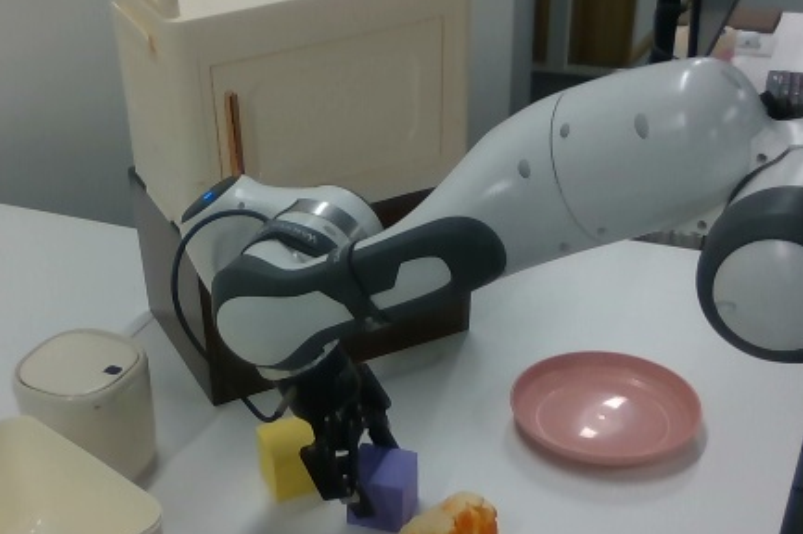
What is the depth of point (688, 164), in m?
0.688
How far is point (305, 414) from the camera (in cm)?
105.4
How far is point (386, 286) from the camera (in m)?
0.807
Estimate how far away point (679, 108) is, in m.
0.685
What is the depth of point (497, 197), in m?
0.760
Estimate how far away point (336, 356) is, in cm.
103.9
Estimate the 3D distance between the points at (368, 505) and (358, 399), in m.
0.103
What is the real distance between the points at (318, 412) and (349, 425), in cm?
3.9
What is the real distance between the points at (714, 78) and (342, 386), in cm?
45.4
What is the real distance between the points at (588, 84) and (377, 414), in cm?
45.2
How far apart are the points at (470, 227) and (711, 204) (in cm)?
15.1
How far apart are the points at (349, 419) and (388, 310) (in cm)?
26.7
